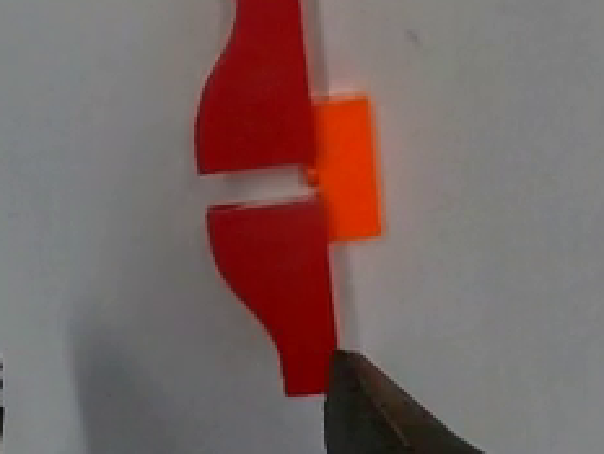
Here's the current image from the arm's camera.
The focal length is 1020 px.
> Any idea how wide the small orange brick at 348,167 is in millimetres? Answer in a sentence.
The small orange brick at 348,167 is approximately 11 millimetres in width.
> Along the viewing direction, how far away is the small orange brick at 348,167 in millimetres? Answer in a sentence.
The camera is separated from the small orange brick at 348,167 by 169 millimetres.
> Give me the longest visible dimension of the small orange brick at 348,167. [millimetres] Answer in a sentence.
End to end, the small orange brick at 348,167 spans about 24 millimetres.
